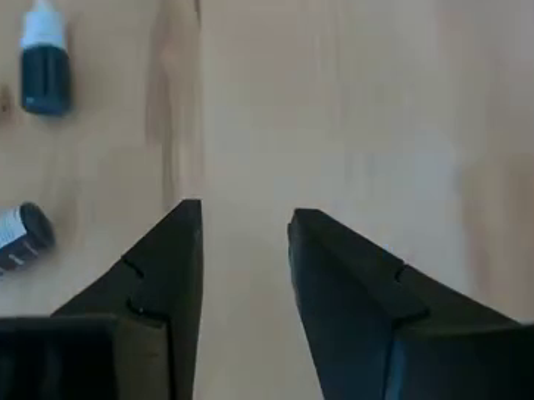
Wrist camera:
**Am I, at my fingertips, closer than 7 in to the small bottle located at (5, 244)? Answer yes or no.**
Yes.

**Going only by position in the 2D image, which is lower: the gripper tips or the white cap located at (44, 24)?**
The gripper tips.

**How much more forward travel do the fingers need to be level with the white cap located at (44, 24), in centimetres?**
9.8 cm.

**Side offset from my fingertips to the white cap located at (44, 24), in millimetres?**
76 mm to the left.

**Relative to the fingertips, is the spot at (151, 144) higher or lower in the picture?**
Higher.

